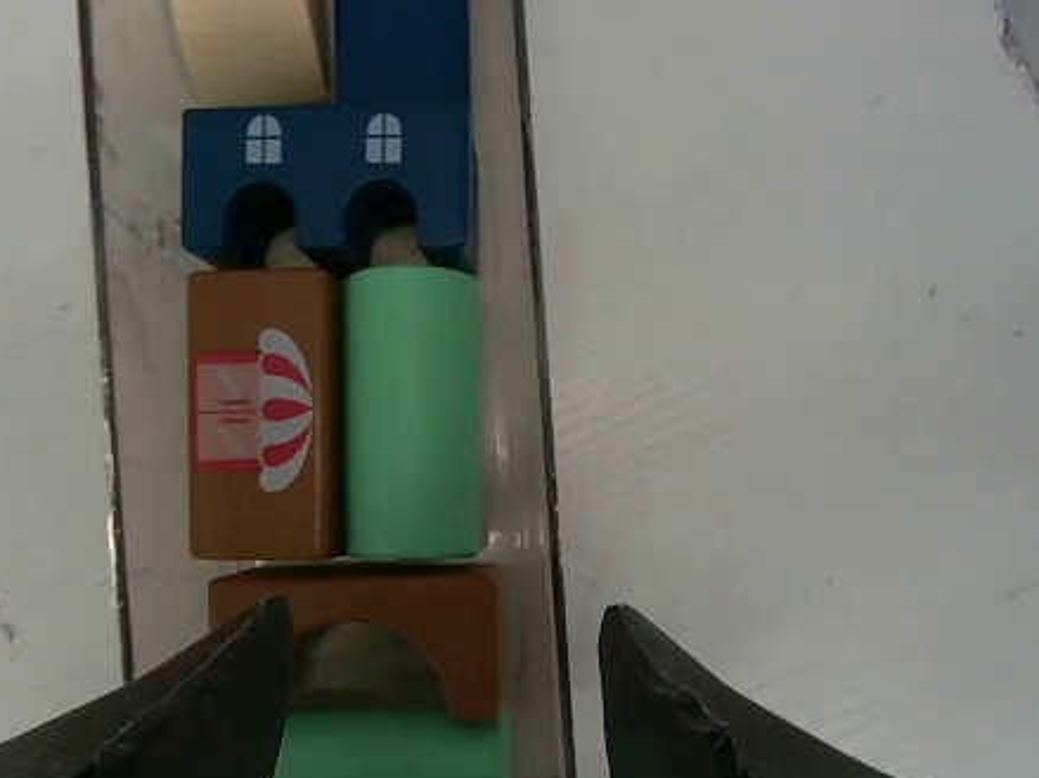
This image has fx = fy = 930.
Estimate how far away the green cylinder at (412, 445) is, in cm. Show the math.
Actual size ≈ 5.9 cm
Opposite edges: (412, 268), (412, 559)
Apparent size = 559 − 268 = 291 px
Distance from the camera = focal length × actual size ÷ apparent size = 930 × 5.9 ÷ 291 = 18.9 cm
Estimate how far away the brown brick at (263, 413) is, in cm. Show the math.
Actual size ≈ 5.8 cm
Opposite edges: (263, 270), (263, 556)
Apparent size = 556 − 270 = 286 px
Distance from the camera = focal length × actual size ÷ apparent size = 930 × 5.8 ÷ 286 = 18.9 cm
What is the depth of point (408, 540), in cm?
18.7
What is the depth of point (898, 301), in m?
0.22
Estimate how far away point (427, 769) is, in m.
0.19
